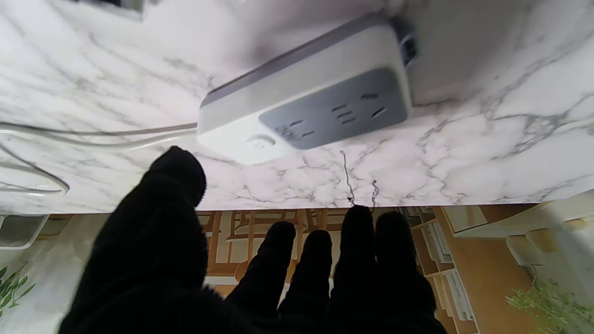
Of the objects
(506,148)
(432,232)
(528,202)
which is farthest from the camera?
(432,232)

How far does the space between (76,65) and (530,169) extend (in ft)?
1.224

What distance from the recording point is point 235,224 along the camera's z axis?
2.255 ft

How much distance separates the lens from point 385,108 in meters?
0.118

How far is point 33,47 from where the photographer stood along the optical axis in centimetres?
11.9

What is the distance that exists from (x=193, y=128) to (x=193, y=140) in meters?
0.020

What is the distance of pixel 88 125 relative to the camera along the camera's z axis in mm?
182

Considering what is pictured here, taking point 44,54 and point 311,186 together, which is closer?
point 44,54

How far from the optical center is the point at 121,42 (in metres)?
0.118

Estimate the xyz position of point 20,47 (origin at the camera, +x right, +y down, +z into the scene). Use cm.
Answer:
(-13.1, -6.3, 11.9)

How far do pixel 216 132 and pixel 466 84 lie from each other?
14.0 cm

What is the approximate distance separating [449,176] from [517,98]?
0.130 meters

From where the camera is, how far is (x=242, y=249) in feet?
2.090

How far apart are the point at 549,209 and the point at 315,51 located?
84.4 cm

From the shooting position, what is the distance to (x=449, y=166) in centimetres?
24.5

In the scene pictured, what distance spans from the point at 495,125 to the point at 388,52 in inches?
5.34

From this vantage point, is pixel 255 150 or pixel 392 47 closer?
pixel 392 47

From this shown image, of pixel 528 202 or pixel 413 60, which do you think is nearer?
pixel 413 60

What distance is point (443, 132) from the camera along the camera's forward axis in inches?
7.42

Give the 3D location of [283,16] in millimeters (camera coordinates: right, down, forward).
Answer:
(-3, -67, 105)

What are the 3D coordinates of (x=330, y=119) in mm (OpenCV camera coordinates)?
(19, -29, 126)

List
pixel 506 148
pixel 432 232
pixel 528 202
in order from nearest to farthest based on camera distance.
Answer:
pixel 506 148
pixel 528 202
pixel 432 232

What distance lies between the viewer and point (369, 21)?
0.334 feet
